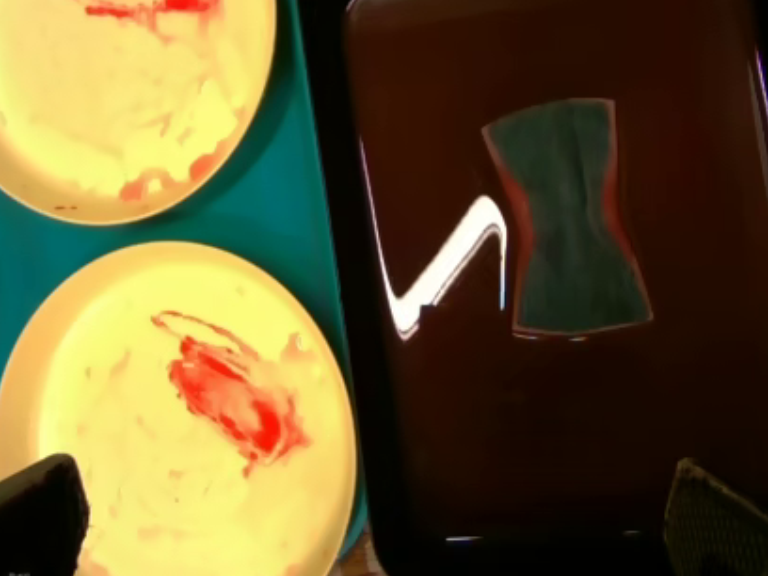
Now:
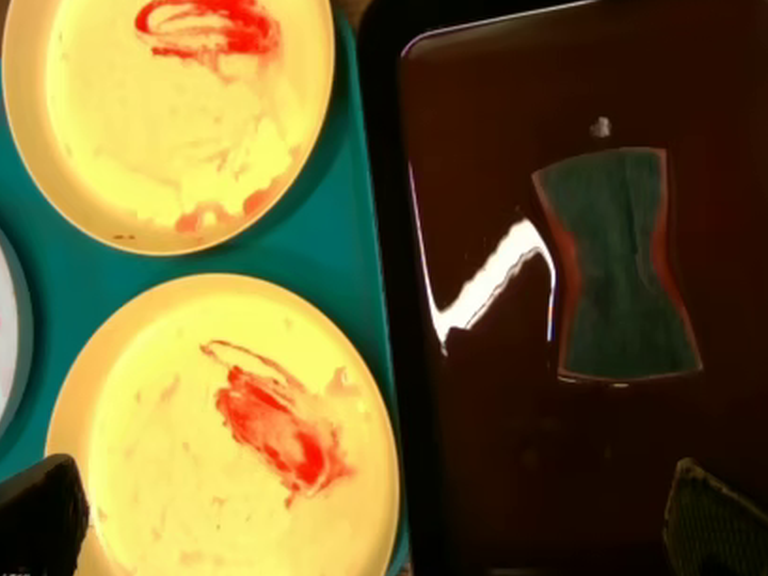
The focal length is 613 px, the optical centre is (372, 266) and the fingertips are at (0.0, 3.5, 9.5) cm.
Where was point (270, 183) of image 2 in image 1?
[215, 147]
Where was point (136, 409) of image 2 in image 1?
[86, 385]
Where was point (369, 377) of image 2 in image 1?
[323, 342]
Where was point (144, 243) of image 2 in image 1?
[86, 213]
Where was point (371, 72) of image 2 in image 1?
[315, 27]
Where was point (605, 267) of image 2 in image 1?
[556, 220]
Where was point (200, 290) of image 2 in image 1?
[148, 260]
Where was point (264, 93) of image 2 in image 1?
[206, 52]
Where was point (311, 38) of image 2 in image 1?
out of view
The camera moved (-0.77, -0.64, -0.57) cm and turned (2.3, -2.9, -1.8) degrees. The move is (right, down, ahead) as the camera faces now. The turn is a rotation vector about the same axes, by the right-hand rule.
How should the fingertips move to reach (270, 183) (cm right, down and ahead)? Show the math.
Same point in image 1: (215, 147)
Lens distortion: small
Without the rotation = (215, 147) rotated by (-2.3, 2.9, 1.8) degrees = (252, 169)
Parallax in x = 252 − 270 = -18 px
Pixels from centre = 252 − 372 = -120 px
Depth = (focal length × move right − pixels from centre × move ahead) / parallax = (613 × (-0.77) − (-120) × (-0.57)) / (-18) = (-472.01 − 68.4) / (-18) = -540.41 / (-18) = 30.0 cm
Right of the camera = (x − centre x) × depth / focal length = (270 − 372) × 30.0 / 613 = -5.0 cm
Down from the camera = (y − centre y) × depth / focal length = (183 − 266) × 30.0 / 613 = -4.1 cm
Offset = (right, down, depth) − fingertips = (-5.0, -4.1, 30.0) − (0.0, 3.5, 9.5) = (-5.0, -7.6, 20.5) cm
Between the fingers? no
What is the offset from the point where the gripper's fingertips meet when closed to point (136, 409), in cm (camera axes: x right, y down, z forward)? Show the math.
Same point in image 1: (86, 385)
Lens distortion: small
Without the rotation = (86, 385) rotated by (-2.3, 2.9, 1.8) degrees = (117, 399)
Parallax in x = 117 − 136 = -19 px
Pixels from centre = 117 − 372 = -255 px
Depth = (focal length × move right − pixels from centre × move ahead) / parallax = (613 × (-0.77) − (-255) × (-0.57)) / (-19) = (-472.01 − 145.35) / (-19) = -617.36 / (-19) = 32.5 cm
Right of the camera = (x − centre x) × depth / focal length = (136 − 372) × 32.5 / 613 = -12.5 cm
Down from the camera = (y − centre y) × depth / focal length = (409 − 266) × 32.5 / 613 = 7.6 cm
Offset = (right, down, depth) − fingertips = (-12.5, 7.6, 32.5) − (0.0, 3.5, 9.5) = (-12.5, 4.1, 23.0) cm
Between the fingers? no
